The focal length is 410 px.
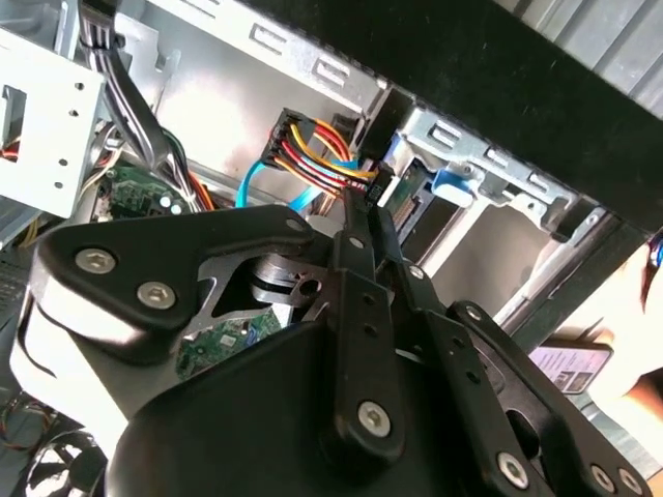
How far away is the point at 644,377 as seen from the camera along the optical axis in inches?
22.58

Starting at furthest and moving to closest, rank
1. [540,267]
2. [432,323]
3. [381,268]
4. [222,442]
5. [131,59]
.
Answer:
[131,59], [540,267], [381,268], [432,323], [222,442]

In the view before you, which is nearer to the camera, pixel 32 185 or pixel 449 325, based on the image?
pixel 449 325

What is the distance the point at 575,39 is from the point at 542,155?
0.21m

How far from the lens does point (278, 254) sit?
4.21 inches

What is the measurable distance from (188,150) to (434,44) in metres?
0.24

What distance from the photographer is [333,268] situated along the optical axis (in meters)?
0.11

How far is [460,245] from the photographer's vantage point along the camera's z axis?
28.9 cm

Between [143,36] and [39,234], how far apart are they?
189 mm

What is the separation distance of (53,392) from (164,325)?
0.03 m

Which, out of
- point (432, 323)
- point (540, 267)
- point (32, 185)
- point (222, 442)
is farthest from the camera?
point (540, 267)

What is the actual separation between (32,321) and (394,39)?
11.9cm

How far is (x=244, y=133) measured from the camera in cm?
31.3

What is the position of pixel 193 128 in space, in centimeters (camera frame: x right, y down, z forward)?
(-10.4, -8.9, 30.9)

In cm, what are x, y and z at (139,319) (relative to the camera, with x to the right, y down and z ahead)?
(-3.1, 1.2, 6.6)

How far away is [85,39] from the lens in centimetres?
15.2

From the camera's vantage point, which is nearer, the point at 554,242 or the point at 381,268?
the point at 381,268

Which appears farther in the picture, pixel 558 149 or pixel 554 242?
pixel 554 242

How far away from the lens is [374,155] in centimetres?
14.9

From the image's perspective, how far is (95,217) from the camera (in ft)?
1.00

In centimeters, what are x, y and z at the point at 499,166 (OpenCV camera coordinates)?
(6.5, -3.1, 15.6)

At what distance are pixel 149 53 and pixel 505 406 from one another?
9.42 inches

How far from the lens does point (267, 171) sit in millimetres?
330
